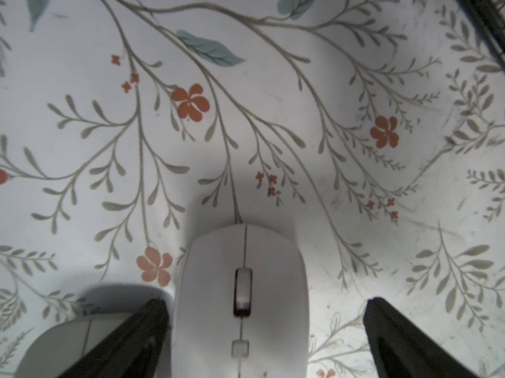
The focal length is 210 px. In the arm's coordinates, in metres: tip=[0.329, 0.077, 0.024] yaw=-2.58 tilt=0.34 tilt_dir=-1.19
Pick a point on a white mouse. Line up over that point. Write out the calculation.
White mouse: at (224, 344)
Spot straight below the gripper: (263, 308)
Error right in the picture ≈ -0.016 m
Error up in the picture ≈ -0.003 m
Picture right, in the arm's axes = (cos(yaw), sin(yaw)) = (cos(-2.58), sin(-2.58)) = (-0.846, -0.533)
Picture up, in the arm's axes = (-sin(yaw), cos(yaw)) = (0.533, -0.846)
Move = error right · picture right + error up · picture up = -0.016 · (-0.846, -0.533) + (-0.003) · (0.533, -0.846) = (0.012, 0.011) m
Goal = tip + move = (0.329, 0.077) + (0.012, 0.011) = (0.341, 0.088) m
Length of the move = √(0.012² + 0.011²) = 0.016 m
Lined up before moving (within 0.02 m)? 0.016 < 0.02, so yes
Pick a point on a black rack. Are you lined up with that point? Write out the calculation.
Black rack: at (502, 20)
Spot straight below the gripper: (263, 308)
Error right in the picture ≈ 0.102 m
Error up in the picture ≈ 0.117 m
Picture right, in the arm's axes = (cos(yaw), sin(yaw)) = (cos(-2.58), sin(-2.58)) = (-0.846, -0.533)
Picture up, in the arm's axes = (-sin(yaw), cos(yaw)) = (0.533, -0.846)
Move = error right · picture right + error up · picture up = 0.102 · (-0.846, -0.533) + 0.117 · (0.533, -0.846) = (-0.024, -0.153) m
Goal = tip + move = (0.329, 0.077) + (-0.024, -0.153) = (0.305, -0.076) m
Length of the move = √((-0.024)² + (-0.153)²) = 0.155 m
Lined up (within 0.02 m)? 0.155 ≥ 0.02, so no
